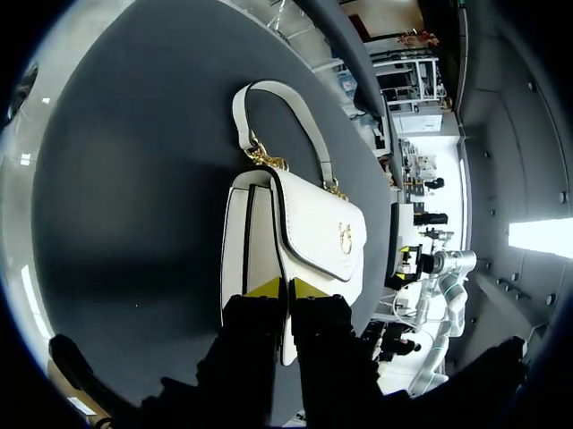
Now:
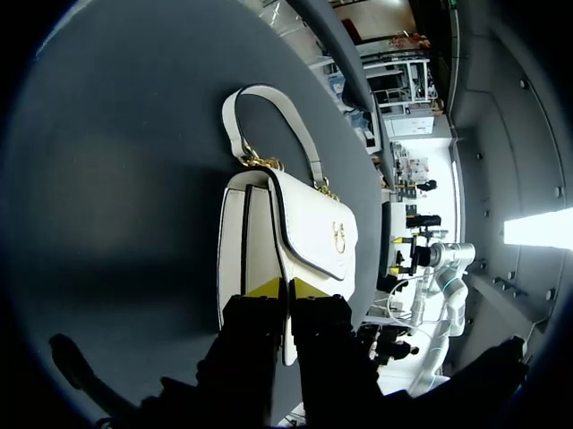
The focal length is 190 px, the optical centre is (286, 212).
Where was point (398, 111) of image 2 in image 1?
[407, 108]
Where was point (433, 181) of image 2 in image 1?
[441, 179]
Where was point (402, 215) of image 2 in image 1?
[410, 216]
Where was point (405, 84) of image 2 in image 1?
[413, 82]
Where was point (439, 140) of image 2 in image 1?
[447, 138]
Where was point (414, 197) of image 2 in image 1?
[421, 194]
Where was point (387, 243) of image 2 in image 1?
[394, 243]
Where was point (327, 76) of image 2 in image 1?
[336, 73]
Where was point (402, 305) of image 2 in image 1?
[408, 302]
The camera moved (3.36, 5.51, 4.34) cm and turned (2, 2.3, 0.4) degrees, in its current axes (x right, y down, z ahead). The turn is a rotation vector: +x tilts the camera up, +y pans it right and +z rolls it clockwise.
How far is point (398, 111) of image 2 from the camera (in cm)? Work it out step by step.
Match in image 1: (407, 108)
Lens distortion: too large to triangulate
Depth ≈ 342.7 cm
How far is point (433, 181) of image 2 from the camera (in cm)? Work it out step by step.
Match in image 1: (441, 179)
Lens distortion: too large to triangulate
Depth ≈ 392.0 cm
